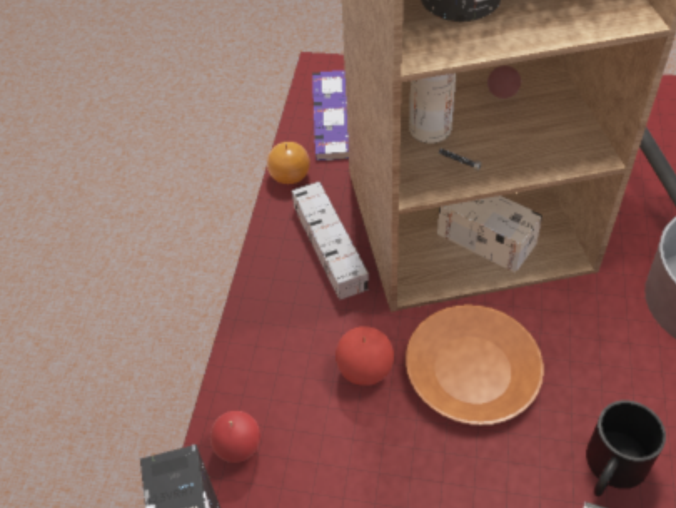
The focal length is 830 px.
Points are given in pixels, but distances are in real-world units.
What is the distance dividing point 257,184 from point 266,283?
3.358 ft

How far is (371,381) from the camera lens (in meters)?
1.044

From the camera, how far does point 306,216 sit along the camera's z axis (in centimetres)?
120.2

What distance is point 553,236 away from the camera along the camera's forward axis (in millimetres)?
1202

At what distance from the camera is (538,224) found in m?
1.147

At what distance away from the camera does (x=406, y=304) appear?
1.140 metres

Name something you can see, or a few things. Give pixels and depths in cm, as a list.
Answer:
- ball (504, 82): 105.4 cm

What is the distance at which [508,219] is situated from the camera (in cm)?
113.9

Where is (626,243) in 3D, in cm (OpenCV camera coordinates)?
(41.1, -1.6, 120.0)

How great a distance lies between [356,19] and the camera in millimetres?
965

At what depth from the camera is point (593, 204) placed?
111.8cm

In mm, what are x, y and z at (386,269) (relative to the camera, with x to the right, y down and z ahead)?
(64, 21, 1110)
